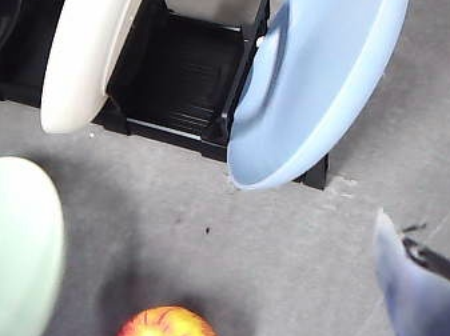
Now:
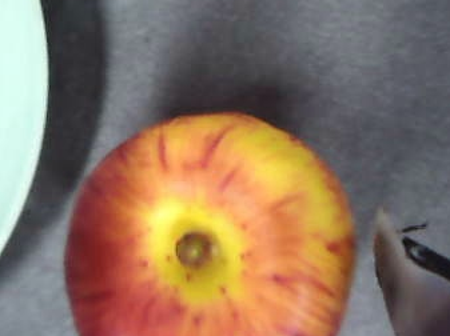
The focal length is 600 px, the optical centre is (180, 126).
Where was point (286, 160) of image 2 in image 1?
[187, 321]
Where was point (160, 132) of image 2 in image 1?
[145, 311]
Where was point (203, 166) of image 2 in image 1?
[158, 323]
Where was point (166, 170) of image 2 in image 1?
[146, 325]
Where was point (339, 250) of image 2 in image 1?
out of view
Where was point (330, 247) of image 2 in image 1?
out of view
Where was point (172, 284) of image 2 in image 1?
out of view
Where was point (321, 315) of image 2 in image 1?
out of view
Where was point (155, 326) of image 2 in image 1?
out of view
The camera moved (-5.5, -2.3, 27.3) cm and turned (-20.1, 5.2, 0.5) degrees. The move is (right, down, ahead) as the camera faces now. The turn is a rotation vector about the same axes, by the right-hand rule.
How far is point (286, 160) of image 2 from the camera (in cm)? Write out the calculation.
Match in image 1: (187, 321)
Lens distortion: small
Corrected for the turn = (187, 321) rotated by (20.1, -5.2, -0.5) degrees = (134, 104)
Disparity in x = 134 − 286 = -152 px
Pixels from centre = 134 − 180 = -46 px
Depth = (focal length × move right − pixels from centre × move ahead) / disparity = (600 × (-5.5) − (-46) × 27.3) / (-152) = (-3300 − (-1255.8)) / (-152) = -2044.2 / (-152) = 13.4 cm
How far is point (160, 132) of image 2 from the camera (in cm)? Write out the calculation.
Match in image 1: (145, 311)
Lens distortion: small
Corrected for the turn = (145, 311) rotated by (20.1, -5.2, -0.5) degrees = (93, 96)
Disparity in x = 93 − 160 = -67 px
Pixels from centre = 93 − 180 = -87 px
Depth = (focal length × move right − pixels from centre × move ahead) / disparity = (600 × (-5.5) − (-87) × 27.3) / (-67) = (-3300 − (-2375.1)) / (-67) = -924.9 / (-67) = 13.8 cm
